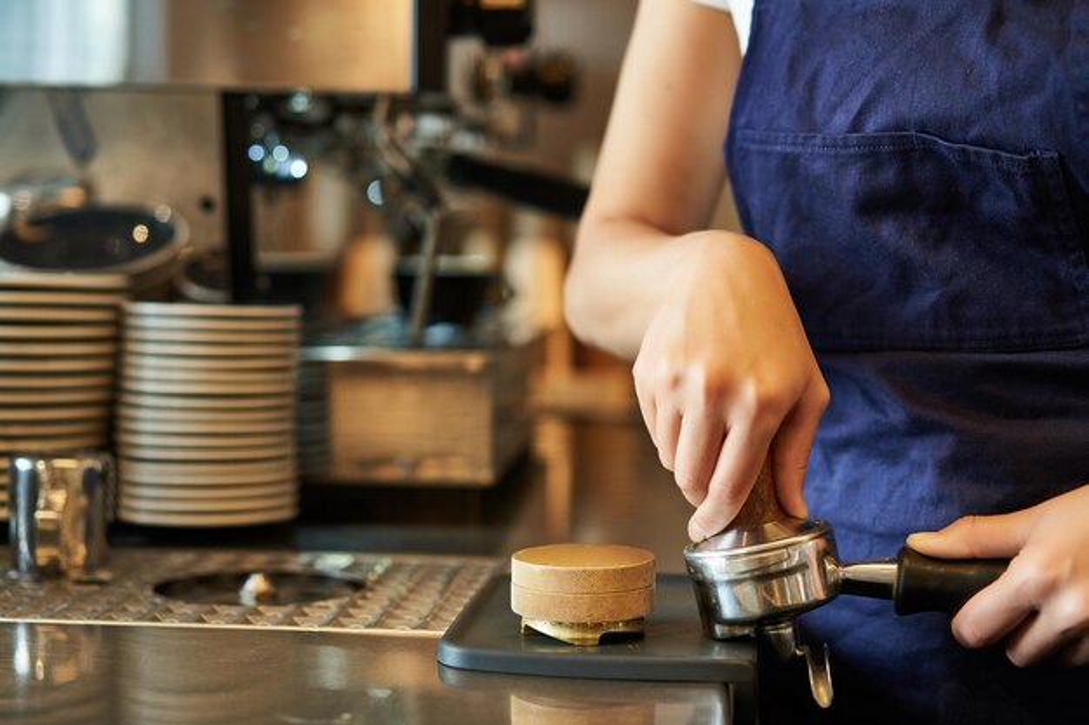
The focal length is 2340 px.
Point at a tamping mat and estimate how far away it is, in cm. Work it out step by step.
Location: (602, 661)
Edge pixels: (442, 637), (755, 651)
Apparent size = sqrt((755 - 442)^2 + (651 - 637)^2) = 313 px
Actual size: about 15.5 cm
Distance from the camera = focal length * actual size / apparent size = 2340 * 15.5 / 313 = 115.9 cm
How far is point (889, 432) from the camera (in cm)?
130.4
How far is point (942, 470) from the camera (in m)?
1.285
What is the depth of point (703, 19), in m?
1.426
